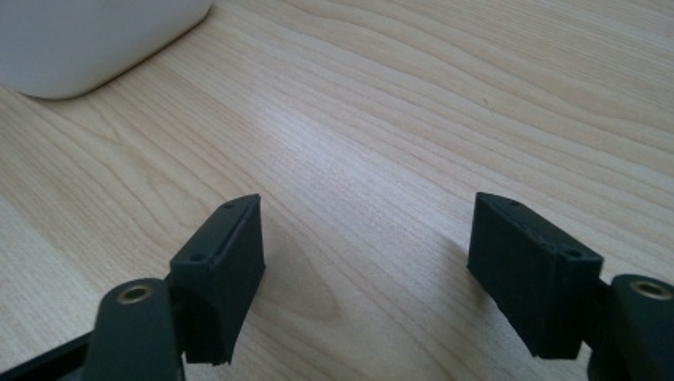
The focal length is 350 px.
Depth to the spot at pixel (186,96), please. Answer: 5.6in or so.
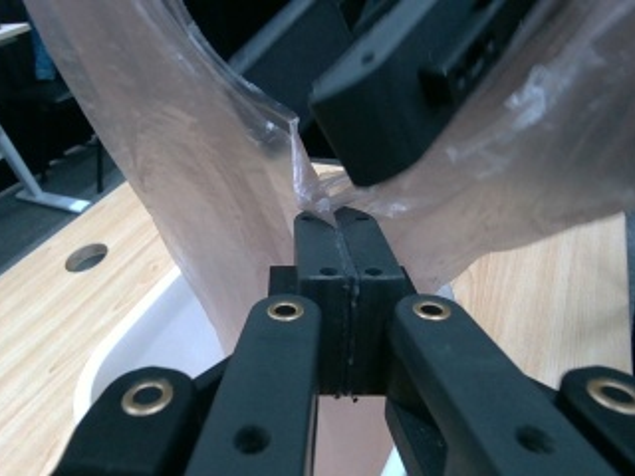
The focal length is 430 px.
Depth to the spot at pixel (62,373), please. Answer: 14.0in or so.
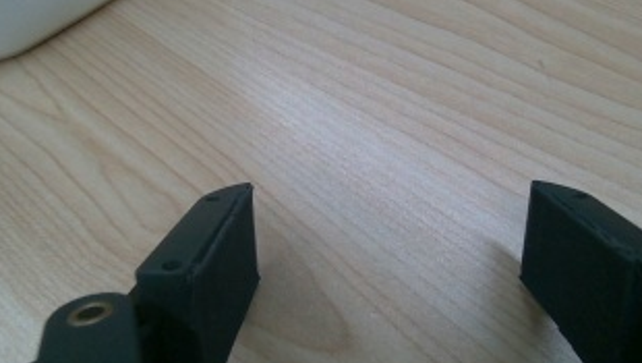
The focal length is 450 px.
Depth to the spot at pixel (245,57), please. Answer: 5.7in or so.
